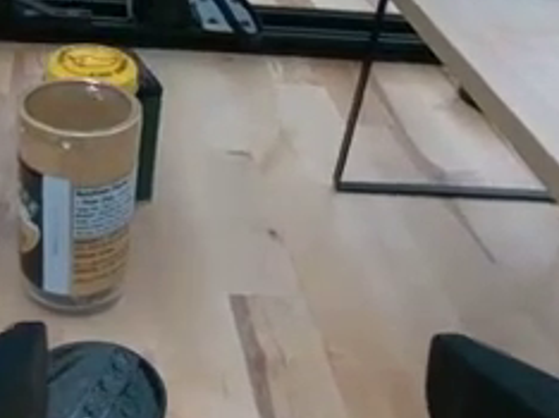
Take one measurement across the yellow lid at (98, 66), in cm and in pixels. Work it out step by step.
Real span: about 4.8 cm
Edges: (47, 58), (137, 73)
Span in pixels = sqrt((137 - 47)^2 + (73 - 58)^2) = 91 px
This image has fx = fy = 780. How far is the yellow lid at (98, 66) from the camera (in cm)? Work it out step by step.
Depth = focal length * real span / span in pixels = 780 * 4.8 / 91 = 41.1 cm
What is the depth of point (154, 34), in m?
0.696
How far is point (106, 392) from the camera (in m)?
0.227
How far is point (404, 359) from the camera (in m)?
0.411
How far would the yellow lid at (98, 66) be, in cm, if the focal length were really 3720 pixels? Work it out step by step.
Depth = focal length * real span / span in pixels = 3720 * 4.8 / 91 = 196.2 cm
